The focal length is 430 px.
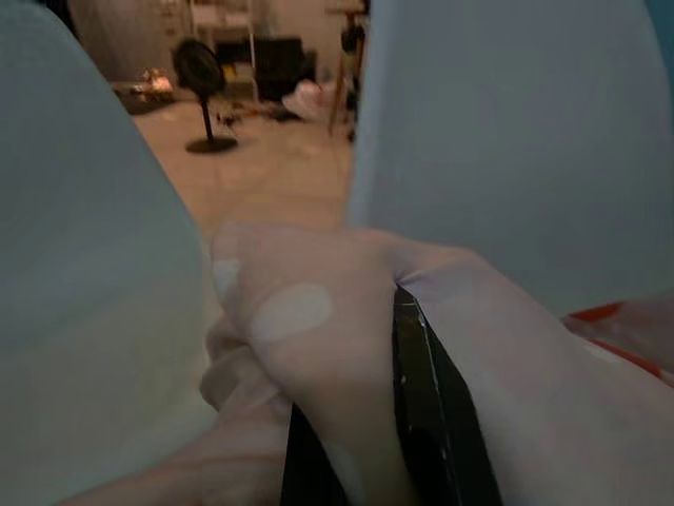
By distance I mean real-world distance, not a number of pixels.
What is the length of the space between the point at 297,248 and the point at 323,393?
0.124ft

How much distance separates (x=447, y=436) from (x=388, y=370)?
14mm

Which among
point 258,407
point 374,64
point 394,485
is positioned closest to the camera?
point 394,485

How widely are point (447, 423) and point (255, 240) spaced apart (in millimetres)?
62

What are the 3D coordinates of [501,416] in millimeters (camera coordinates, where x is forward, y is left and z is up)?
(79, -30, -31)

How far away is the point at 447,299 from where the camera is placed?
11.3cm

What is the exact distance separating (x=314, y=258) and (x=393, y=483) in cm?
4.6

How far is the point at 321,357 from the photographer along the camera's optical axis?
0.227 ft

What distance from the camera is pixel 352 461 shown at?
0.06 meters

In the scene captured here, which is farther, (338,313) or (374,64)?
(374,64)

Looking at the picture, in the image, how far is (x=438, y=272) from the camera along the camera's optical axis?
4.82 inches

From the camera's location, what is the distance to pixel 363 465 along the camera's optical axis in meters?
0.06

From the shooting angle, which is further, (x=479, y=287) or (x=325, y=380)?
(x=479, y=287)

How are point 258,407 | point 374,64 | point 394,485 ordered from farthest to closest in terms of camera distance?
1. point 374,64
2. point 258,407
3. point 394,485

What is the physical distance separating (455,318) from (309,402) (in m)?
0.05

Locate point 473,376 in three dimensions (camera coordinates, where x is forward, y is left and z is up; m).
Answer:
(0.088, -0.027, -0.026)

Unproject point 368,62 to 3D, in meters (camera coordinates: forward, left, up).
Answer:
(0.335, -0.021, 0.146)

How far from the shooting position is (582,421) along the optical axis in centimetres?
8.6

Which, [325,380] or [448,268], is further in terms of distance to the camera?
[448,268]

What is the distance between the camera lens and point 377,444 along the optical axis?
0.06 meters

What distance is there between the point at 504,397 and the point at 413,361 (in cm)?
2.7

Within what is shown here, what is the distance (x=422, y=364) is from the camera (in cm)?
6.9

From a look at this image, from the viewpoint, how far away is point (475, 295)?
0.12m
